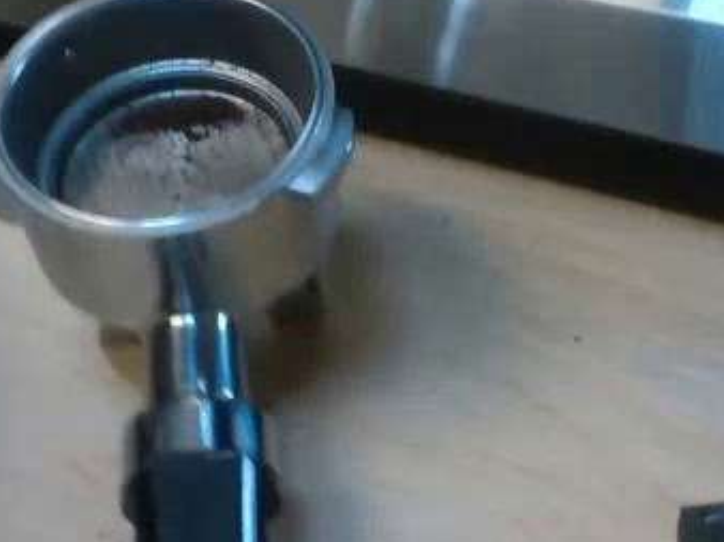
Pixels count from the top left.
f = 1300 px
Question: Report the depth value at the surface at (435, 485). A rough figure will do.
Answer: Around 24 cm

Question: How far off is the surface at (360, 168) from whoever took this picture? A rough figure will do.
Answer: Around 30 cm

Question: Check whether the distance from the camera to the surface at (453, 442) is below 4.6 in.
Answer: No

